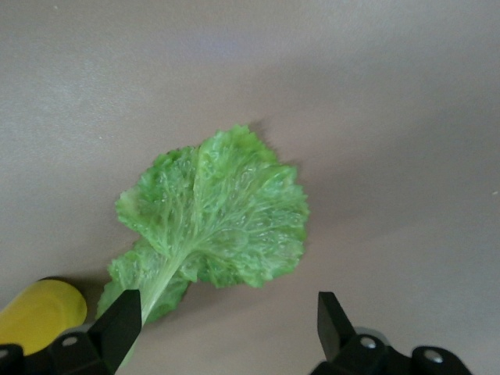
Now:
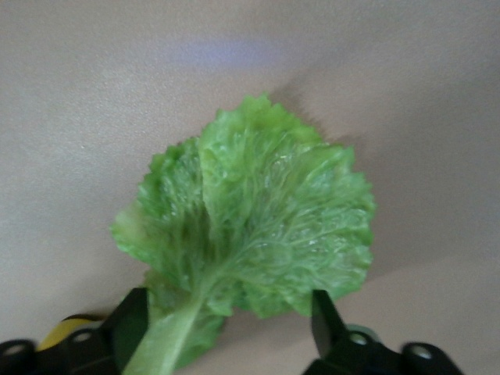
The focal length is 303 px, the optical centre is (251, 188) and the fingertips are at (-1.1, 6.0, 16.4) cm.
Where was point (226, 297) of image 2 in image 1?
[194, 267]
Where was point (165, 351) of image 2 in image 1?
[142, 302]
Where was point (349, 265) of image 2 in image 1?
[287, 254]
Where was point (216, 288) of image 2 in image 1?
[188, 259]
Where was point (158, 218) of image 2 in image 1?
[150, 202]
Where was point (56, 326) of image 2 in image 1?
[32, 285]
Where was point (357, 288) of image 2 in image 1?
[291, 271]
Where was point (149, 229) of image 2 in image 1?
[142, 209]
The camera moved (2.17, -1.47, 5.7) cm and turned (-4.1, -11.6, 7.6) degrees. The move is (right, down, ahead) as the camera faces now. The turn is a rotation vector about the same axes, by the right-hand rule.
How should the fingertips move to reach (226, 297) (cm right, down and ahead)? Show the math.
In image 1: (194, 267)
Lens distortion: small
With the camera's turn undone = (194, 267) rotated by (4.1, 11.6, -7.6) degrees = (265, 246)
Parallax in y = 246 - 297 = -51 px
Pixels from centre = 246 - 188 = 58 px
Depth = (focal length · move down - pixels from centre · move ahead) / parallax = (303 · (-1.47) - 58 · 5.7) / (-51) = (-445.41 - 330.6) / (-51) = -776.01 / (-51) = 15.2 cm
Right of the camera = (x - centre x) · depth / focal length = (226 - 251) · 15.2 / 303 = -1.3 cm
Down from the camera = (y - centre y) · depth / focal length = (297 - 188) · 15.2 / 303 = 5.5 cm
From the fingertips = (right, down, depth) - fingertips = (-1.3, 5.5, 15.2) - (-1.1, 6.0, 16.4) = (-0.2, -0.5, -1.2) cm
Between the fingers? yes
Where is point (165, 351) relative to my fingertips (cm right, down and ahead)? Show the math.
In image 1: (142, 302)
Lens distortion: small
With the camera's turn undone = (142, 302) rotated by (4.1, 11.6, -7.6) degrees = (222, 282)
Parallax in y = 282 - 351 = -69 px
Pixels from centre = 282 - 188 = 94 px
Depth = (focal length · move down - pixels from centre · move ahead) / parallax = (303 · (-1.47) - 94 · 5.7) / (-69) = (-445.41 - 535.8) / (-69) = -981.21 / (-69) = 14.2 cm
Right of the camera = (x - centre x) · depth / focal length = (165 - 251) · 14.2 / 303 = -4.0 cm
Down from the camera = (y - centre y) · depth / focal length = (351 - 188) · 14.2 / 303 = 7.6 cm
From the fingertips = (right, down, depth) - fingertips = (-4.0, 7.6, 14.2) - (-1.1, 6.0, 16.4) = (-2.9, 1.6, -2.2) cm
Between the fingers? maybe
